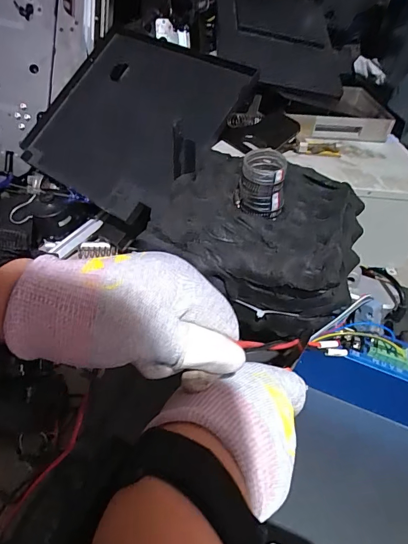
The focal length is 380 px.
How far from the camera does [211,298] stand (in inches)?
7.86

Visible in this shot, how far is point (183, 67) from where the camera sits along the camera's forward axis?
2.725ft

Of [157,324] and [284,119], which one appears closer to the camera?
[157,324]

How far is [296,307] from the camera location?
13.74 inches

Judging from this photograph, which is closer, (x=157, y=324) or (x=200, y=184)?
(x=157, y=324)

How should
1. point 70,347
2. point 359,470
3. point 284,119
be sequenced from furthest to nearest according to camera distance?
point 284,119
point 359,470
point 70,347

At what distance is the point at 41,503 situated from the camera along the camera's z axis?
31.4cm

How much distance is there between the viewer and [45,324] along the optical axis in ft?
0.565

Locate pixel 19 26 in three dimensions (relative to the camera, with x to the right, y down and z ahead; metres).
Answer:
(-0.405, -0.540, 0.828)

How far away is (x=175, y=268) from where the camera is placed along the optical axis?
0.192 m

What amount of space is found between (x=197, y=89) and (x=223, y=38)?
0.161 m

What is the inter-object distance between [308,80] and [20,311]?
1.036m

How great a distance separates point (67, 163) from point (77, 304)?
755 millimetres

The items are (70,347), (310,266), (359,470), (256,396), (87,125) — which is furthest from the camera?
(87,125)

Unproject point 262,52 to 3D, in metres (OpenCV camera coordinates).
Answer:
(0.133, -0.504, 0.866)

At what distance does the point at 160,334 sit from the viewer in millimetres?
178

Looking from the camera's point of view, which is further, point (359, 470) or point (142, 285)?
point (359, 470)

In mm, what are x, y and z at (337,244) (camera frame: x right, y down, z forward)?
(127, -27, 360)

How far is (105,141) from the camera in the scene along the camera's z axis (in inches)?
33.69

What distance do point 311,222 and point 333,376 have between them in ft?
0.535

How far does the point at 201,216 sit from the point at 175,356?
0.693ft

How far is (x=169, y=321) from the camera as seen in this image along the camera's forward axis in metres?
0.182

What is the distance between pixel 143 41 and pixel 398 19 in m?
0.872
